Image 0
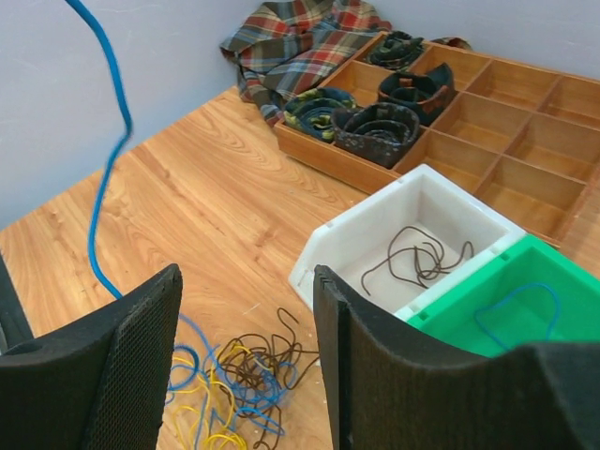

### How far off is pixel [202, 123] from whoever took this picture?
~67.4 centimetres.

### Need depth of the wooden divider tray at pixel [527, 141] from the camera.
~52.1 centimetres.

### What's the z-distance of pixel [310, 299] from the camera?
~39.8 centimetres.

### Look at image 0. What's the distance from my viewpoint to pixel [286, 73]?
~64.1 centimetres.

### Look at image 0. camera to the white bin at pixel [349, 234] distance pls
~41.4 centimetres.

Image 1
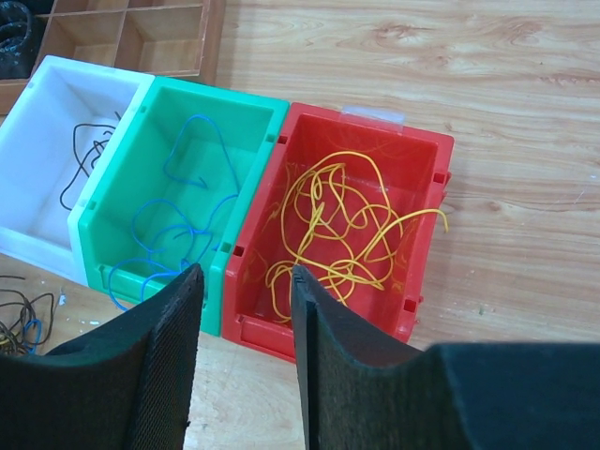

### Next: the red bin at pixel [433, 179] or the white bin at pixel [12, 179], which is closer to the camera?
The red bin.

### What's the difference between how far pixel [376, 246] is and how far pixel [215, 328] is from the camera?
~4.6 centimetres.

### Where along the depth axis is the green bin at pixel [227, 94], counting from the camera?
~31.5 centimetres.

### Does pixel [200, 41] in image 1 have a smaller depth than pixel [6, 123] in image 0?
Yes.

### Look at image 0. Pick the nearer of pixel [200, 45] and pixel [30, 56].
Pixel [30, 56].

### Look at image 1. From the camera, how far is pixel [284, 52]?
~42.6 centimetres.

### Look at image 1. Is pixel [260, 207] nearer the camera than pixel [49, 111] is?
Yes.

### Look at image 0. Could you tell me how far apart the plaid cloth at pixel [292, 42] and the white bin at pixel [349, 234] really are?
~40.5 centimetres.

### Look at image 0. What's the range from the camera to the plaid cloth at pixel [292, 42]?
~66.4 centimetres.

